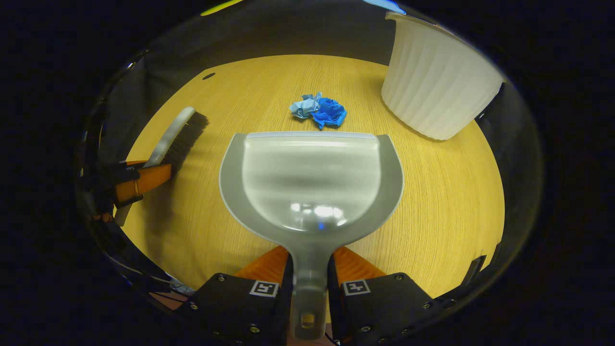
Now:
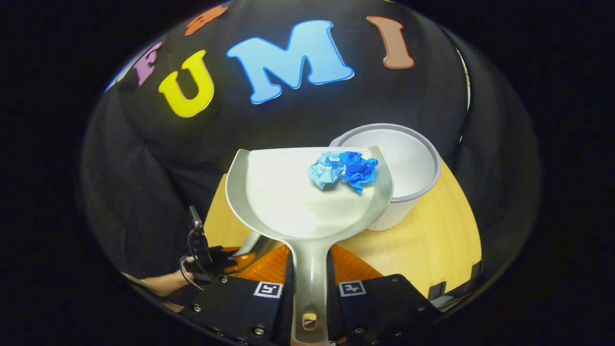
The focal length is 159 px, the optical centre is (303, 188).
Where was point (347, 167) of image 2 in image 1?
moved
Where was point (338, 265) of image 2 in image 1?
on the gripper
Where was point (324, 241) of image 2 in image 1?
moved
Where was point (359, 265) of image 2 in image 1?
on the gripper
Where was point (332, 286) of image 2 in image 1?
on the gripper
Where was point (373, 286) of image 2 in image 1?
on the gripper
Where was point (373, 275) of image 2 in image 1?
on the gripper
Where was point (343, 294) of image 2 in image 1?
on the gripper
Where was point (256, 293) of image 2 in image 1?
on the gripper
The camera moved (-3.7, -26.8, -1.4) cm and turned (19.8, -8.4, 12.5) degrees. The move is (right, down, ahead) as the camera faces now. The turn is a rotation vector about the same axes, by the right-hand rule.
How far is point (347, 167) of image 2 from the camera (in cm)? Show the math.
Match in image 1: it moved, so can't triangulate
Depth ≈ 17.0 cm
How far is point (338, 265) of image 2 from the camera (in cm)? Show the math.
Match in image 1: it moves with the camera, so can't triangulate
Depth ≈ 10.0 cm
